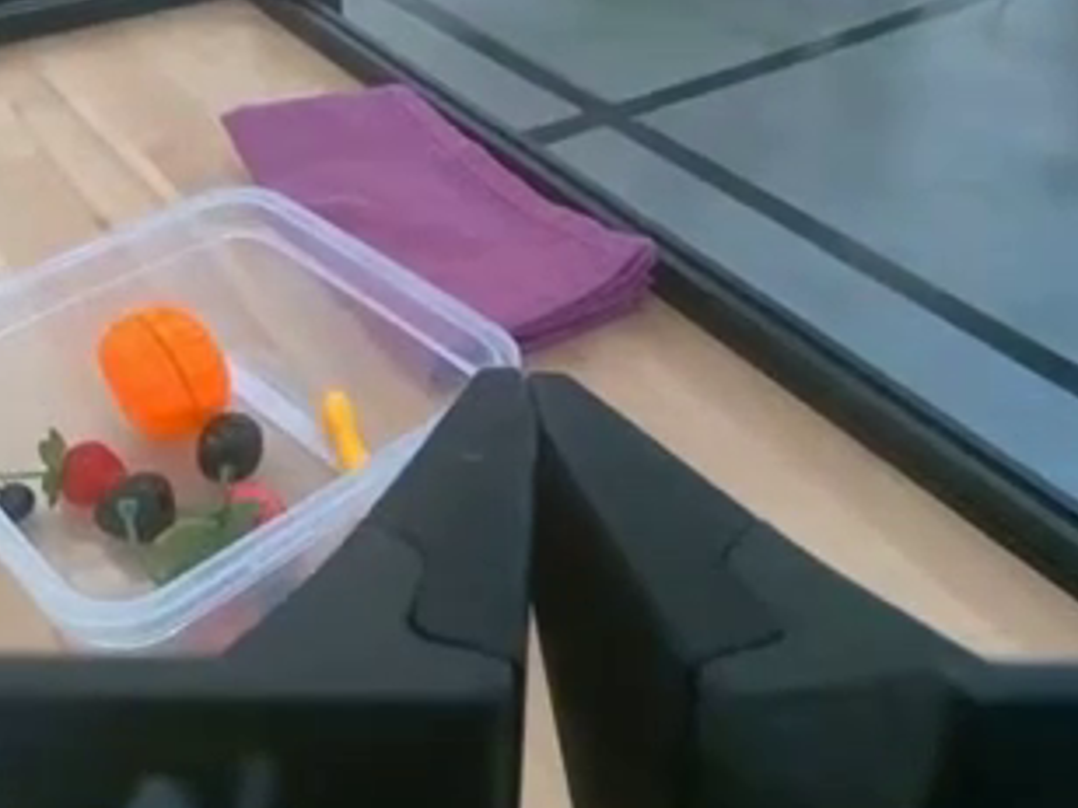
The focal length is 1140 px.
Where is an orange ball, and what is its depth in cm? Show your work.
Location: (166, 372)
Endpoints: (137, 314), (196, 432)
Span in the image = sqrt((196 - 137)^2 + (432 - 314)^2) = 132 px
True span: about 5.0 cm
Depth = focal length * true span / span in the image = 1140 * 5.0 / 132 = 43.2 cm
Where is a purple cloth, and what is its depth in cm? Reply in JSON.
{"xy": [351, 152], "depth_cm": 60.0}
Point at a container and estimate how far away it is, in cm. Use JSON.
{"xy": [323, 316], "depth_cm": 45.0}
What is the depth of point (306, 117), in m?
0.61
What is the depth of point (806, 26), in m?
2.96
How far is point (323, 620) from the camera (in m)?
0.06
